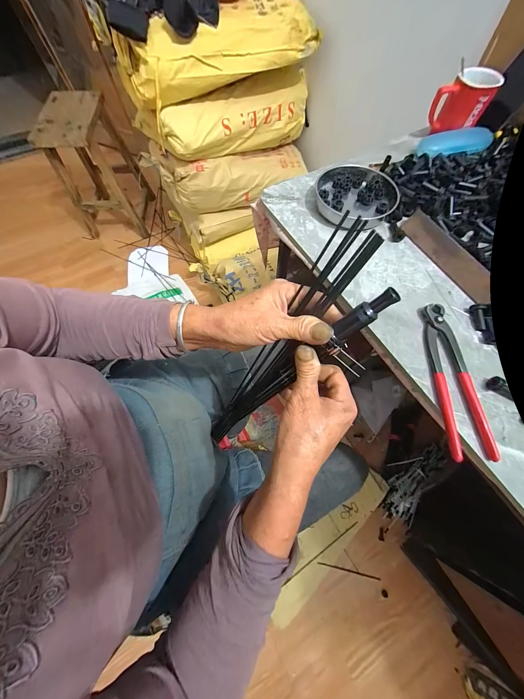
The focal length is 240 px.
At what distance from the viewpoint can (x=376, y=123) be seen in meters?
1.059

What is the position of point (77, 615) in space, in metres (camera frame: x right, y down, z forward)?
(-0.104, 0.150, 0.134)

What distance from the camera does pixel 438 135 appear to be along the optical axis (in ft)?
1.595

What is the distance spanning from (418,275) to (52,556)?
50.1cm

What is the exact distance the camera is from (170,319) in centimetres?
24.3

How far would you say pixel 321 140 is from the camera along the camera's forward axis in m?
1.165

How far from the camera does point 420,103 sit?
959 mm

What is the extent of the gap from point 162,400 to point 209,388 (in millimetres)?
123

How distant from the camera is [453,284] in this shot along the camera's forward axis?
0.366 metres

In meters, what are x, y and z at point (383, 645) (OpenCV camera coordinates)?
(0.405, 0.981, 0.786)

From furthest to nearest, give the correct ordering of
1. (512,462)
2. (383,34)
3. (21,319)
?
(383,34), (512,462), (21,319)

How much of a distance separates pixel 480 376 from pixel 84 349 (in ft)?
1.634

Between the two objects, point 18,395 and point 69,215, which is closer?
point 18,395

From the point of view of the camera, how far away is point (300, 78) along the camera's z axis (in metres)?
0.950

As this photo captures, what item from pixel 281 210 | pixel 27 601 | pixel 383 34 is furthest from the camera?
pixel 383 34

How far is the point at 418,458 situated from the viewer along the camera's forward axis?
0.948 meters

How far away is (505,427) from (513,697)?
3.269 ft

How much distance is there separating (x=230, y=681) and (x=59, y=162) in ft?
5.811

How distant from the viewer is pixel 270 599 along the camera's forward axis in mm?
189

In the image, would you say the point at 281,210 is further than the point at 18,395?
Yes

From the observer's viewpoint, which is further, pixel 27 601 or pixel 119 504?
pixel 119 504

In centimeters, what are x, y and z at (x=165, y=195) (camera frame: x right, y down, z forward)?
(-68.0, -108.3, 167.0)

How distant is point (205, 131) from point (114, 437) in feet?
3.465
